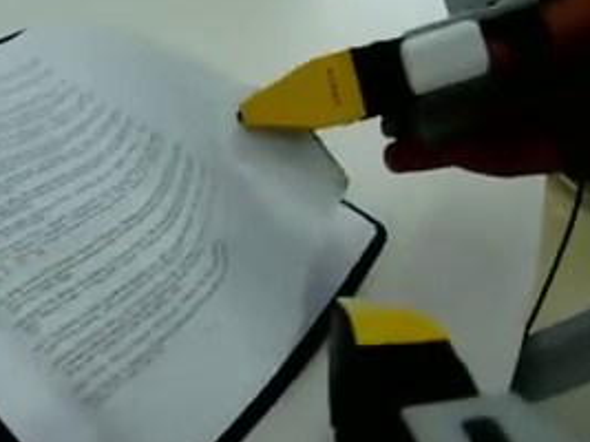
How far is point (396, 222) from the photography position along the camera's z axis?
0.309 meters

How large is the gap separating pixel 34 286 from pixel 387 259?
198mm

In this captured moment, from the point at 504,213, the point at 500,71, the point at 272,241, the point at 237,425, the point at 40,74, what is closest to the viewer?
the point at 500,71

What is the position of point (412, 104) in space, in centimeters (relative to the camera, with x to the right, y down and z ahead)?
(4.7, -4.2, 17.5)

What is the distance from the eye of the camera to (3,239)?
19.5 cm

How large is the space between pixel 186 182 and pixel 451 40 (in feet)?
0.534

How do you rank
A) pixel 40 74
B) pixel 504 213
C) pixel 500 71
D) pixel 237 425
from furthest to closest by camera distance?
pixel 504 213
pixel 40 74
pixel 237 425
pixel 500 71

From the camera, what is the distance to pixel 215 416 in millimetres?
183

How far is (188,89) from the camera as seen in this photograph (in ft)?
1.043

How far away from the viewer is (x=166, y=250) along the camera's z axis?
0.225m

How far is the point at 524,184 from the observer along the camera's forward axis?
0.389 metres

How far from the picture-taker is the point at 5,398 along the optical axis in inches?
6.07

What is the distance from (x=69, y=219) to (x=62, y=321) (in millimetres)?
58

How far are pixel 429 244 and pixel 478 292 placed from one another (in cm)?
4.8

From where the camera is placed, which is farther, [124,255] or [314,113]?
[124,255]

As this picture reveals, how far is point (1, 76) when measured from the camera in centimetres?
26.0

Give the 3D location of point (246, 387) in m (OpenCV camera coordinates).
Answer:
(-0.016, 0.073, 0.195)

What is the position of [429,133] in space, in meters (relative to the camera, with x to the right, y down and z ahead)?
(0.057, -0.032, 0.187)

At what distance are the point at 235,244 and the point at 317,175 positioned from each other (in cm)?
6.2

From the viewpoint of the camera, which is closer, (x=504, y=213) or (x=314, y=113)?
(x=314, y=113)

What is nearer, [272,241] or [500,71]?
[500,71]

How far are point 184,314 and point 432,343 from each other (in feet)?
0.442

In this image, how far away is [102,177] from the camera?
0.785 feet
